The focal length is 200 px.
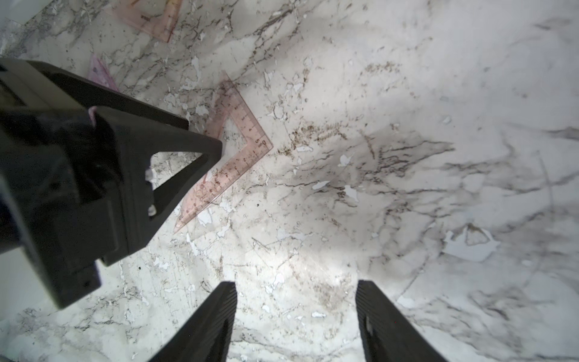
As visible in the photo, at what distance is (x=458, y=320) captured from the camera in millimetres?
118

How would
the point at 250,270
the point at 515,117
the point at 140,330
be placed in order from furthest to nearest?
the point at 140,330 → the point at 250,270 → the point at 515,117

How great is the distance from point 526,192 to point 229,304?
158 mm

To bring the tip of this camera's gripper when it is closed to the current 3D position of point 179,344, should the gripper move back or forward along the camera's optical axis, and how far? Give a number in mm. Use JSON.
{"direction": "back", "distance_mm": 36}

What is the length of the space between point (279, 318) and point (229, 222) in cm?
7.9

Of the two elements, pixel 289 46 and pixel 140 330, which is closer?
pixel 289 46

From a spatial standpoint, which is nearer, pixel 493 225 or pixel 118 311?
pixel 493 225

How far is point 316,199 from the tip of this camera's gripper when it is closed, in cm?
6.1

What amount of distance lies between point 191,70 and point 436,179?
7.62 inches

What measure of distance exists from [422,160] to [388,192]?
1.01 inches

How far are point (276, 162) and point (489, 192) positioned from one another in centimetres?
12.7

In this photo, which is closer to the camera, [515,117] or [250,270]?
[515,117]

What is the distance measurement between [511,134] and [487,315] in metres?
0.093

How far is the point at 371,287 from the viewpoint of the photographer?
86 millimetres

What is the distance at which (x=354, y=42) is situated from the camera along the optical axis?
128mm

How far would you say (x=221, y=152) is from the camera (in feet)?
0.487

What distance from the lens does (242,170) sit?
0.157 metres

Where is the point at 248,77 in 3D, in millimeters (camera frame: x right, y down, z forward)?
(-32, -72, 152)

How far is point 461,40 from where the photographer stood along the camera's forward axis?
111mm

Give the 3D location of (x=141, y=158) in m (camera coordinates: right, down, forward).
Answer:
(-0.063, -0.008, 0.086)

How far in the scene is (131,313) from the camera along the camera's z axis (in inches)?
8.09

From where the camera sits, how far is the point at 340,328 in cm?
14.0

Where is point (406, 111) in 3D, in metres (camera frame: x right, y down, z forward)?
(0.069, -0.038, 0.121)

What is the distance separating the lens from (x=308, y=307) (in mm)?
146

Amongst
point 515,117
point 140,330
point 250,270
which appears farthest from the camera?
point 140,330

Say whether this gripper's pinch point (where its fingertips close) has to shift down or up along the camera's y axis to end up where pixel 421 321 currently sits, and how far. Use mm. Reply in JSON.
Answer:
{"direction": "down", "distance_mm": 31}

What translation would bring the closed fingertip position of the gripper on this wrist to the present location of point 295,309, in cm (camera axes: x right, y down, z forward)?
(0.3, 3.9, 5.5)
